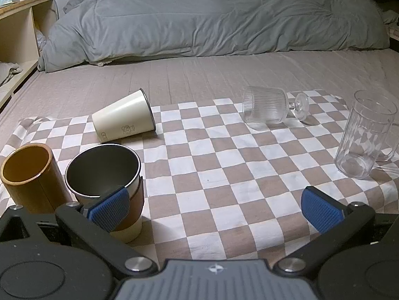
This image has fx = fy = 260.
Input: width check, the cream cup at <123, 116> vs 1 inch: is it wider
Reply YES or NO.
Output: YES.
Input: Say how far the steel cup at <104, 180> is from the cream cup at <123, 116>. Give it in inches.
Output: 6.8
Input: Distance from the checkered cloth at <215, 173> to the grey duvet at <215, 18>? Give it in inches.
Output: 35.1
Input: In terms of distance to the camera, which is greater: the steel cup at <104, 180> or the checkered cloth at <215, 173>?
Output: checkered cloth
